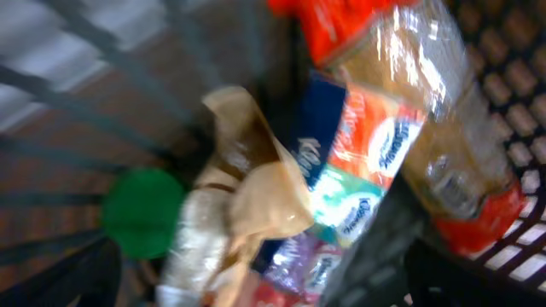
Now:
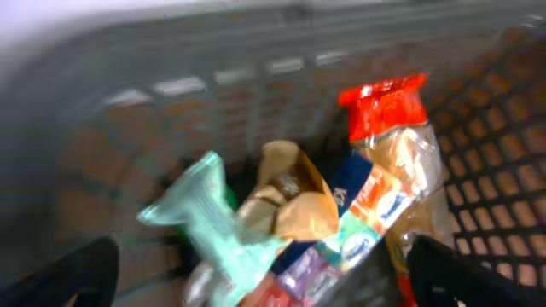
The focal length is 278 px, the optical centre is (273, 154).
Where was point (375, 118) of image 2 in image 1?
[337, 12]
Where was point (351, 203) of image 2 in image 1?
[327, 156]
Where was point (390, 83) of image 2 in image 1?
out of view
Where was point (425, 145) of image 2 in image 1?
[432, 29]
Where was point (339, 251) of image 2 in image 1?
[332, 224]
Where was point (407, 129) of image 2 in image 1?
[396, 12]
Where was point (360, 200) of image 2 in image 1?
[341, 147]
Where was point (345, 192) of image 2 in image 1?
[315, 141]
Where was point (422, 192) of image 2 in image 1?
[441, 102]
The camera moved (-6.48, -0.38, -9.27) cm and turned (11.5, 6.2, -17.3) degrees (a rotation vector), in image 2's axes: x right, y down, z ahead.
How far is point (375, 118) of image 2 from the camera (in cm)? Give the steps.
Same point in image 1: (337, 12)
Lens distortion: small
Without the rotation = (337, 12) rotated by (-11.5, -6.2, 17.3) degrees = (331, 97)
Shift in x = 331 − 375 = -44 px
Pixels from centre = 331 − 273 = 58 px
Depth = (focal length × move right − pixels from centre × move ahead) / shift = (278 × (-6.48) − 58 × (-9.27)) / (-44) = (-1801.44 − (-537.66)) / (-44) = -1263.78 / (-44) = 28.7 cm
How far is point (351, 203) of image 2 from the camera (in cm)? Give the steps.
Same point in image 1: (327, 156)
Lens distortion: small
Without the rotation = (327, 156) rotated by (-11.5, -6.2, 17.3) degrees = (286, 223)
Shift in x = 286 − 351 = -65 px
Pixels from centre = 286 − 273 = 13 px
Depth = (focal length × move right − pixels from centre × move ahead) / shift = (278 × (-6.48) − 13 × (-9.27)) / (-65) = (-1801.44 − (-120.51)) / (-65) = -1680.93 / (-65) = 25.9 cm
